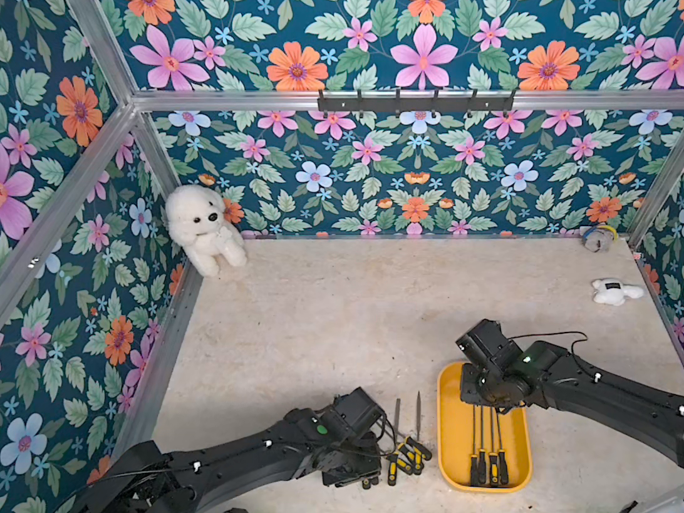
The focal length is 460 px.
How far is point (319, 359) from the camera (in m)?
1.008
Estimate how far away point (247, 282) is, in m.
1.141
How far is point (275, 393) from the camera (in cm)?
95.6
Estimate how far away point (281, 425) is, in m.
0.599
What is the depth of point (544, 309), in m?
1.089
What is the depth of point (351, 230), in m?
1.253
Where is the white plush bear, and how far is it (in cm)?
(207, 239), 108.8 cm
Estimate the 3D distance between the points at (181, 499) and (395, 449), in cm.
49.0
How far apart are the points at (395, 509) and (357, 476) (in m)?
0.124
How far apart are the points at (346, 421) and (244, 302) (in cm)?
53.9
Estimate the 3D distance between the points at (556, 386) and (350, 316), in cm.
59.0
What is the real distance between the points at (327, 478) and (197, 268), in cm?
63.7
